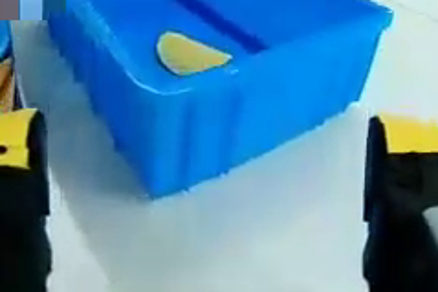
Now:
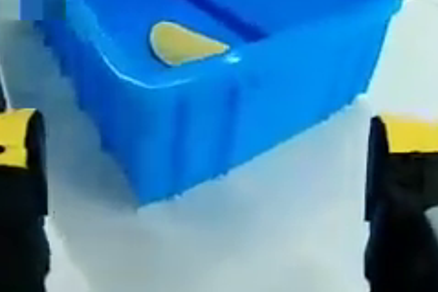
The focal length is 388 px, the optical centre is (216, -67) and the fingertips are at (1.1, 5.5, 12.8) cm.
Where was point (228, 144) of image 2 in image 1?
[230, 145]
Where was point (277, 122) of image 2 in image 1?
[276, 126]
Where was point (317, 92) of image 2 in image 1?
[313, 100]
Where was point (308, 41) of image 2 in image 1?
[304, 53]
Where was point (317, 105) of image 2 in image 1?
[313, 112]
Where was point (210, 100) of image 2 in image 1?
[214, 106]
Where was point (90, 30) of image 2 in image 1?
[105, 40]
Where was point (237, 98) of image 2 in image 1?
[239, 104]
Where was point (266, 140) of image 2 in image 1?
[266, 142]
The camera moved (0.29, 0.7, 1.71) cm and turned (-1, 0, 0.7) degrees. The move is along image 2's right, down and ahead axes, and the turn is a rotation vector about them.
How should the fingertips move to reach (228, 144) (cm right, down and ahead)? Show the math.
In image 1: (230, 145)
Lens distortion: too large to triangulate
Estimated depth ~ 14.7 cm
Right of the camera ~ 0.5 cm
Down from the camera ~ 8.9 cm
From the fingertips = (right, down, depth) - fingertips = (0.5, 8.9, 14.7) - (1.1, 5.5, 12.8) = (-0.6, 3.4, 1.9) cm
Between the fingers? no
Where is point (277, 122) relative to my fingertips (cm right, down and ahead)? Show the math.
In image 1: (276, 126)
Lens distortion: too large to triangulate
Estimated depth ~ 16.5 cm
Right of the camera ~ 2.9 cm
Down from the camera ~ 8.8 cm
From the fingertips = (right, down, depth) - fingertips = (2.9, 8.8, 16.5) - (1.1, 5.5, 12.8) = (1.8, 3.3, 3.7) cm
Between the fingers? no
